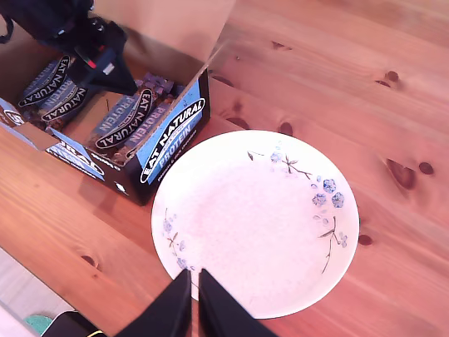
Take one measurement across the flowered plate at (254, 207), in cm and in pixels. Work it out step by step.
Real span ~ 19.2 cm
Opposite edges: (158, 191), (354, 251)
Span in pixels = sqrt((354 - 158)**2 + (251 - 191)**2) = 205 px
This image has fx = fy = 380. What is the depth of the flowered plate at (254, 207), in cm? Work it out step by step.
Depth = focal length * real span / span in pixels = 380 * 19.2 / 205 = 35.6 cm
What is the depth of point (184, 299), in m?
0.105
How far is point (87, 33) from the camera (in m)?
0.313
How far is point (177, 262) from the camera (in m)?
0.361
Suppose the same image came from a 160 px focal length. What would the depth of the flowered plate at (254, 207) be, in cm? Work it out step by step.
Depth = focal length * real span / span in pixels = 160 * 19.2 / 205 = 15.0 cm
